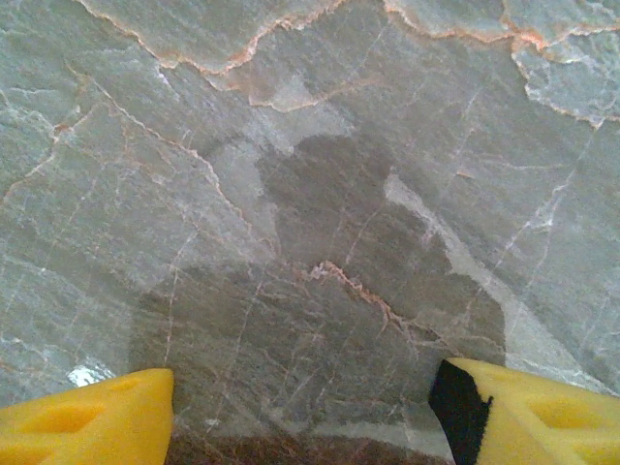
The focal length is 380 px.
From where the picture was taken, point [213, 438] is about 3.8 inches away.
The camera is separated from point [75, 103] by 3.4 inches.
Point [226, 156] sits 3.4 inches from the camera.
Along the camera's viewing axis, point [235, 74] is 3.3 inches out.
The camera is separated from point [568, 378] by 3.6 inches.
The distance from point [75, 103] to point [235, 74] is 1.5 inches.
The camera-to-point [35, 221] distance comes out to 3.6 inches.
